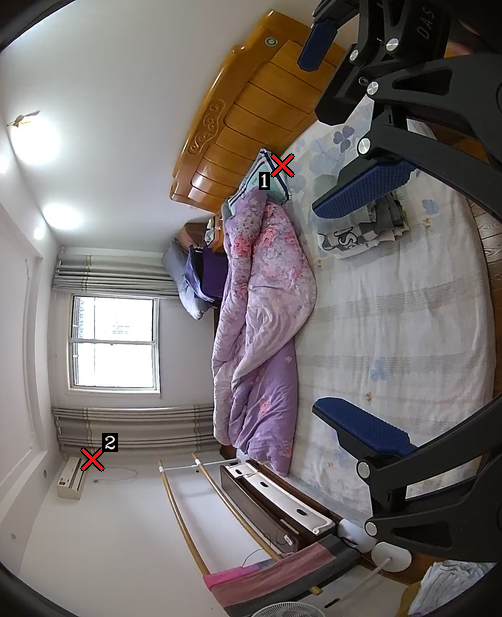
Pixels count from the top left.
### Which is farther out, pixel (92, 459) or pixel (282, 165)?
pixel (92, 459)

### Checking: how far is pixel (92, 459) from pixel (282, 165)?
4.24 meters

